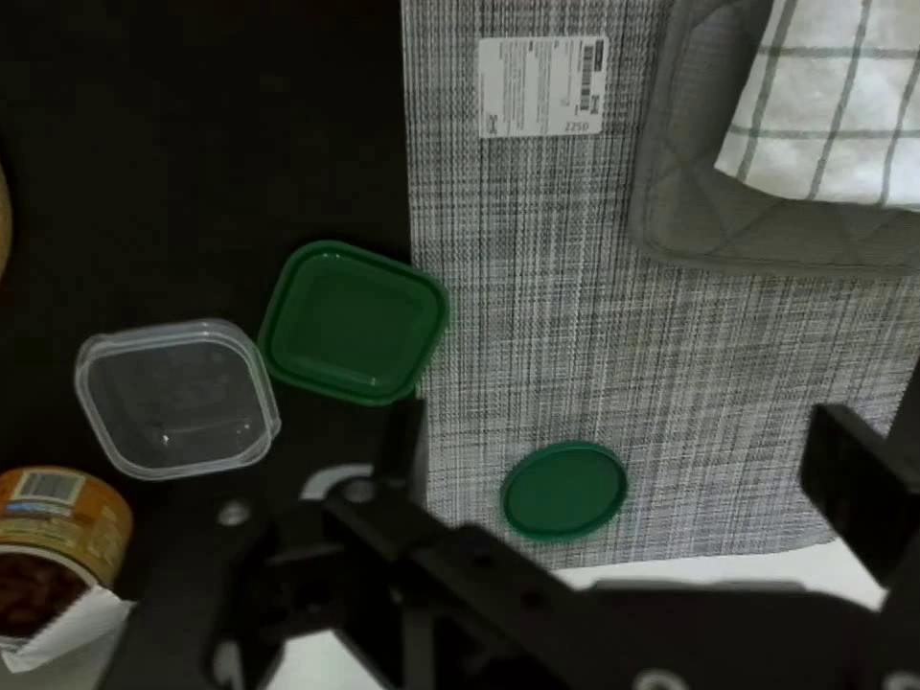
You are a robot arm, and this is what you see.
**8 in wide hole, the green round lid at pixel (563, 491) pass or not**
yes

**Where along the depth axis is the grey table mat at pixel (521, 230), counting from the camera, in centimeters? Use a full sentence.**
From the lens, the grey table mat at pixel (521, 230) is about 36.9 cm away.

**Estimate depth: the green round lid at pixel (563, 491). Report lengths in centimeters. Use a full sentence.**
Seen from the camera, the green round lid at pixel (563, 491) lies at a depth of 47.6 cm.

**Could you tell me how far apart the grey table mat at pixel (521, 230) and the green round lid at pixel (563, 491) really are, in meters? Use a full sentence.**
The distance from the grey table mat at pixel (521, 230) to the green round lid at pixel (563, 491) is 0.195 m.

